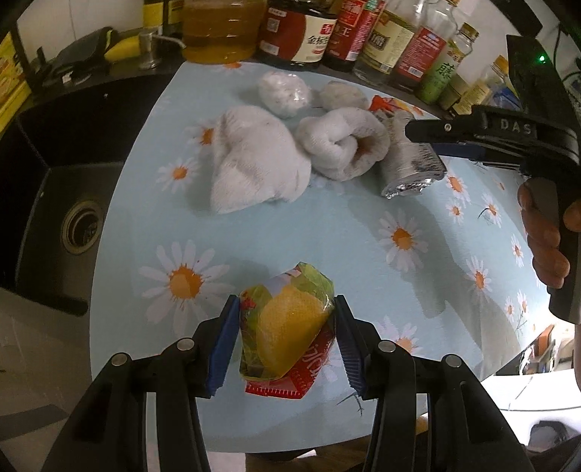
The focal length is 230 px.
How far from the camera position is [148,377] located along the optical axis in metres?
0.059

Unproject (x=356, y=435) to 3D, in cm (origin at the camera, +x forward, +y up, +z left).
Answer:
(12.4, -15.2, -5.2)

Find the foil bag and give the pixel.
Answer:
[412, 168]

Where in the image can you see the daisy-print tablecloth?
(363, 262)

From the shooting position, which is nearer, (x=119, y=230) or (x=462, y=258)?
(x=119, y=230)

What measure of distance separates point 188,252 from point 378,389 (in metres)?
0.141

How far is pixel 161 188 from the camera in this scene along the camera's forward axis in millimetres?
164

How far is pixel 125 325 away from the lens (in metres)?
0.121

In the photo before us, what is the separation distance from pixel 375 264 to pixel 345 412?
0.120 meters

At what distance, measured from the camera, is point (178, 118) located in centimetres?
19.5

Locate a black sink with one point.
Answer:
(56,202)

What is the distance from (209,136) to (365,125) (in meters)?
0.138

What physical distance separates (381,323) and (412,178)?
0.408 feet

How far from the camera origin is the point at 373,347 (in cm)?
7.6

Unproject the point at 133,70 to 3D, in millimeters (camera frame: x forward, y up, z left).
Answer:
(219, 245, 228)

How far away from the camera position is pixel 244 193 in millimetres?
142

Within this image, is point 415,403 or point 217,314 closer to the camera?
point 415,403

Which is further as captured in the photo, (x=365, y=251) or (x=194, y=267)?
(x=365, y=251)

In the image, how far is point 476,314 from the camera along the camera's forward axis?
191 millimetres

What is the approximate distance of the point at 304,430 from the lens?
12.1 centimetres
